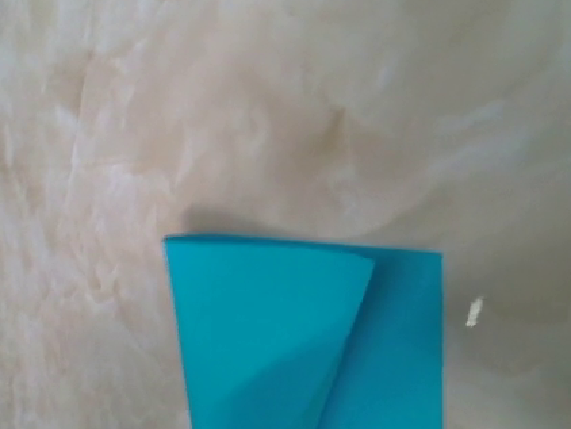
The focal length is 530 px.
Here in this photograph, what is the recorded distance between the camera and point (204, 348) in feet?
0.56

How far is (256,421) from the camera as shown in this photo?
158 millimetres

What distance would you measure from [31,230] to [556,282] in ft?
0.89

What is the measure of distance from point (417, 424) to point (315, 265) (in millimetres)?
43

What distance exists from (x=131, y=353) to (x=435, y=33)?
17.1 cm

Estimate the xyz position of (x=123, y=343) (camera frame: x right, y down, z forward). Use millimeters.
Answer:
(-70, 56, 222)

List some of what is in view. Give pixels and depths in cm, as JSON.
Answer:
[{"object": "paper", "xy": [273, 340], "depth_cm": 14.7}]

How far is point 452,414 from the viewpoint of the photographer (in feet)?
0.37

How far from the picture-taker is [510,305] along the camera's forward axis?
10.2 cm

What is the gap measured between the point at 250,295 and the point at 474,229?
0.223 ft

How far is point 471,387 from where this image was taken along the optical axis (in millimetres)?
109

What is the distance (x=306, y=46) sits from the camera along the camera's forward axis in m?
0.13

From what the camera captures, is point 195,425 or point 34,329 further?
point 34,329

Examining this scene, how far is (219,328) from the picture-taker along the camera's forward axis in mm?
164

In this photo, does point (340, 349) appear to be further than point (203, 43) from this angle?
No

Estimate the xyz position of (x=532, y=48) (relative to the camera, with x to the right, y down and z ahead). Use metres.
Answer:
(0.041, -0.028, 0.096)

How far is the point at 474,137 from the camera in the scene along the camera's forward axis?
0.342ft

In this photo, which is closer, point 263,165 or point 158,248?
point 263,165
